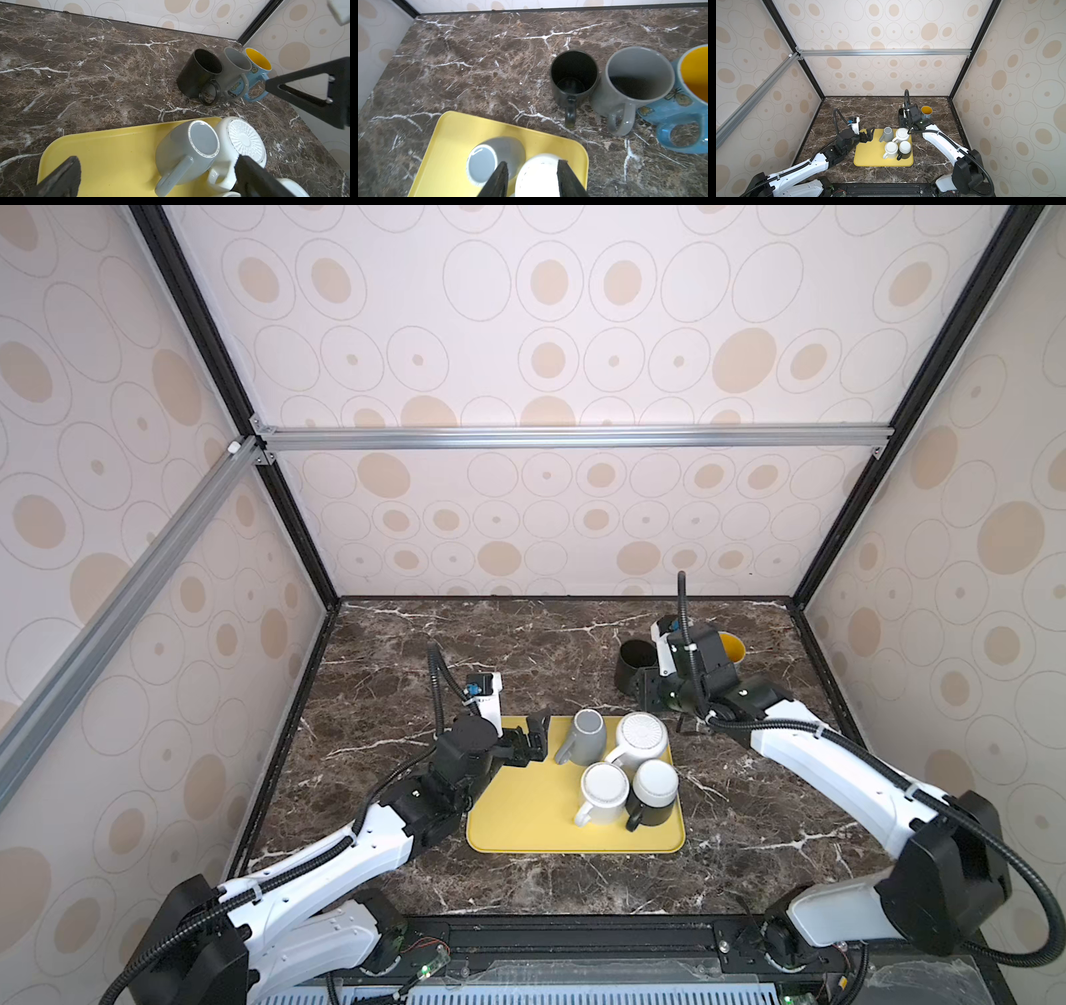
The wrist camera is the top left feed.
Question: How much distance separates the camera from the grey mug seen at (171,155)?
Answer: The camera is 24.3 centimetres from the grey mug seen at (171,155).

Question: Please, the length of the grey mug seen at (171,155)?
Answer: I make the grey mug seen at (171,155) about 11.8 centimetres.

